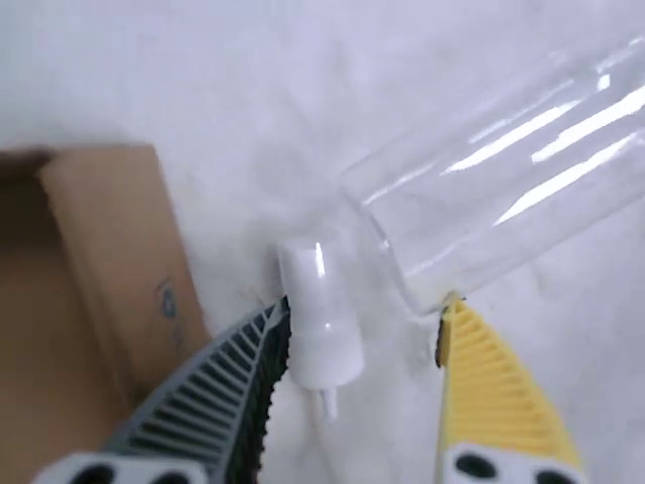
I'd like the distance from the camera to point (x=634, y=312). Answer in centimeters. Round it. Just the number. 16
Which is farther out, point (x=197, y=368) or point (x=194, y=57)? point (x=194, y=57)
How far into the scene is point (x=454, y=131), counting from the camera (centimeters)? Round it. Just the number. 15
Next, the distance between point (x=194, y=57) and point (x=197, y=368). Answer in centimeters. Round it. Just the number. 9
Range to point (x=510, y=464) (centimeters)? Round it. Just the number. 7
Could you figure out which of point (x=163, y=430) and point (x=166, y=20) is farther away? point (x=166, y=20)
